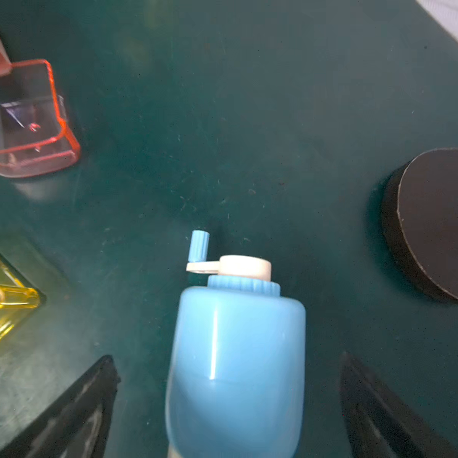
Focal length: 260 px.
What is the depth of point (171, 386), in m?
0.102
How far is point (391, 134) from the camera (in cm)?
25.1
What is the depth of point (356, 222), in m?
0.218
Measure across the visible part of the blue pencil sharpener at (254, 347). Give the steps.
True span ≈ 5.4 cm
Edges: (173, 343), (305, 350)
Span in pixels = sqrt((305 - 173)^2 + (350 - 343)^2) = 132 px
